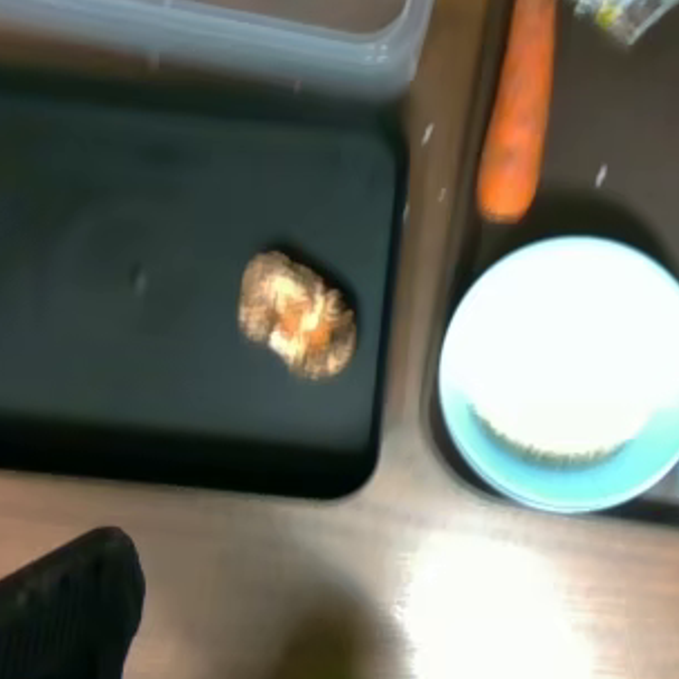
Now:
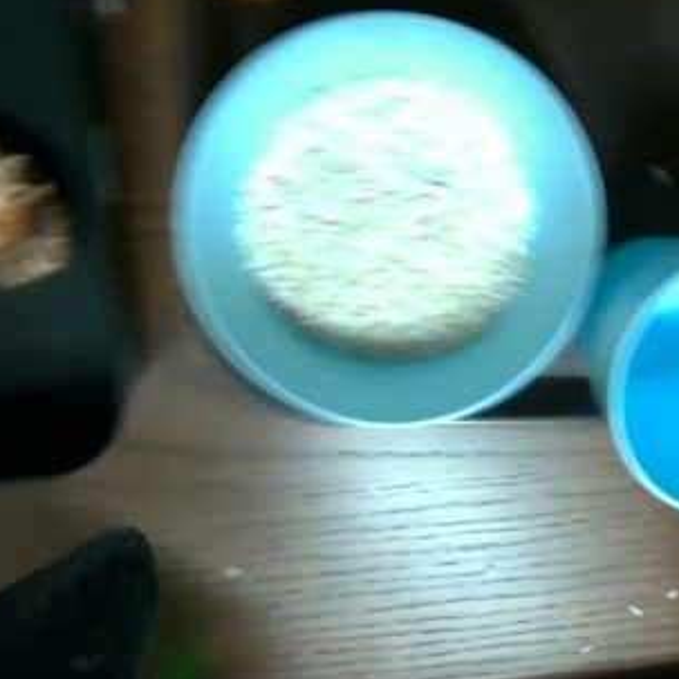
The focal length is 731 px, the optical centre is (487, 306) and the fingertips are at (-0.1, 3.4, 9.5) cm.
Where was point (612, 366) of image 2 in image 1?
out of view
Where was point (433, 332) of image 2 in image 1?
[578, 452]
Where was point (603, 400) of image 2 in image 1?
out of view
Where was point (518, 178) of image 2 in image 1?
[652, 352]
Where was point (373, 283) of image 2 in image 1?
[545, 413]
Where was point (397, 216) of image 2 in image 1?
[569, 369]
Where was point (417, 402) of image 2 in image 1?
[563, 495]
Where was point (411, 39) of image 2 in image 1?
[604, 257]
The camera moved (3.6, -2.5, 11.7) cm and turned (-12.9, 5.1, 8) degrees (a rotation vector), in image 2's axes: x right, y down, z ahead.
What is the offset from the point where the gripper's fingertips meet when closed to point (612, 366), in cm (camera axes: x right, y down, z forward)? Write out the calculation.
Same point in image 1: out of view, so can't triangulate
Depth by eye ≈ 19.2 cm
Right of the camera = (x - centre x) · depth / focal length = (612 - 487) · 19.2 / 731 = 3.3 cm
Down from the camera = (y - centre y) · depth / focal length = (366 - 306) · 19.2 / 731 = 1.6 cm
From the fingertips = (right, down, depth) - fingertips = (3.3, 1.6, 19.2) - (-0.1, 3.4, 9.5) = (3.4, -1.8, 9.7) cm
Between the fingers? no
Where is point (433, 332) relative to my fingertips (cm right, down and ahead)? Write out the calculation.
Same point in image 1: (578, 452)
Lens distortion: small
Corrected for the turn = (578, 452) rotated by (12.9, -5.1, -8) degrees = (519, 276)
Parallax in x = 519 - 433 = 86 px
Pixels from centre = 519 - 487 = 32 px
Depth = (focal length · move right - pixels from centre · move ahead) / parallax = (731 · 3.6 - 32 · 11.7) / 86 = (2631.6 - 374.4) / 86 = 2257.2 / 86 = 26.2 cm
Right of the camera = (x - centre x) · depth / focal length = (433 - 487) · 26.2 / 731 = -1.9 cm
Down from the camera = (y - centre y) · depth / focal length = (332 - 306) · 26.2 / 731 = 0.9 cm
From the fingertips = (right, down, depth) - fingertips = (-1.9, 0.9, 26.2) - (-0.1, 3.4, 9.5) = (-1.8, -2.5, 16.7) cm
Between the fingers? no
